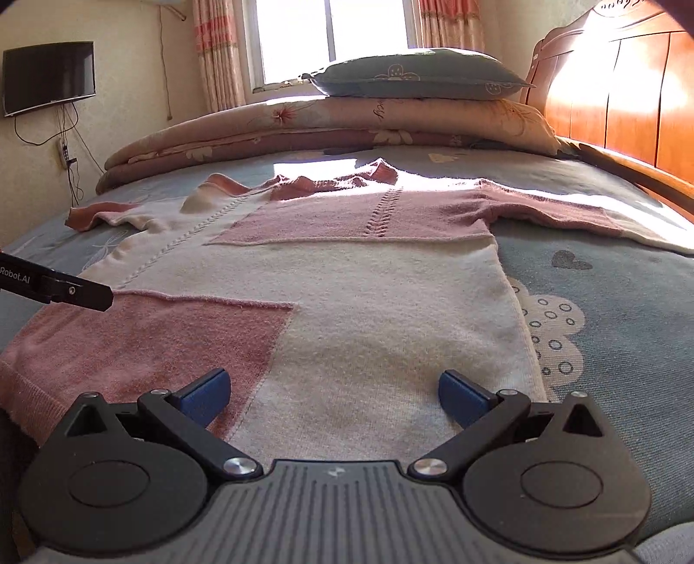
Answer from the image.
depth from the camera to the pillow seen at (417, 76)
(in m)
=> 0.801 m
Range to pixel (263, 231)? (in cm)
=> 33.6 cm
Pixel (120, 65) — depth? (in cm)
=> 153.5 cm
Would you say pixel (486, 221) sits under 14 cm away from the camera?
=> nope
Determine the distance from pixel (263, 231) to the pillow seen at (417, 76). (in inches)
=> 32.7 in
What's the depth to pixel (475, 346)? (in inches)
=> 6.4 in
